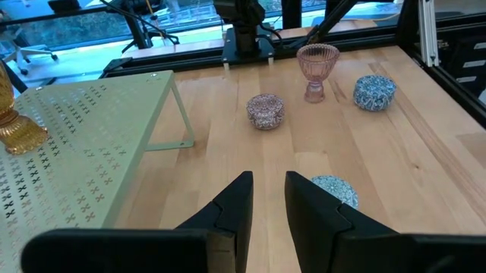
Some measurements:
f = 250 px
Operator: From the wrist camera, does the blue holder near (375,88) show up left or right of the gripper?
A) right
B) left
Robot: A) right
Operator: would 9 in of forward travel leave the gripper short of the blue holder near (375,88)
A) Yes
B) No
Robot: A) Yes
